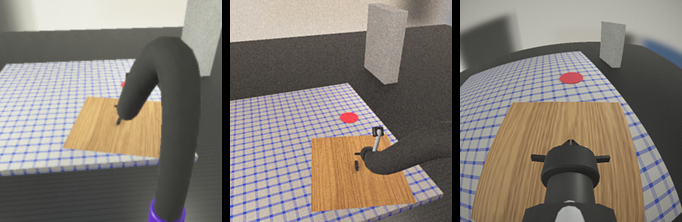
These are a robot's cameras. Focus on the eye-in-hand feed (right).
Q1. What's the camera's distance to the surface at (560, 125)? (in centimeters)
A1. Around 29.0 centimeters.

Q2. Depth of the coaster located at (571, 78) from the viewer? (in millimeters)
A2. It's 453 millimeters away.

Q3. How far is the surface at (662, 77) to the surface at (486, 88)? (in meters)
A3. roughly 2.899 meters

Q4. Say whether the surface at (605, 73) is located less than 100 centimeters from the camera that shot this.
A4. no

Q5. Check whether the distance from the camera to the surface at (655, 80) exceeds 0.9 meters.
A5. yes

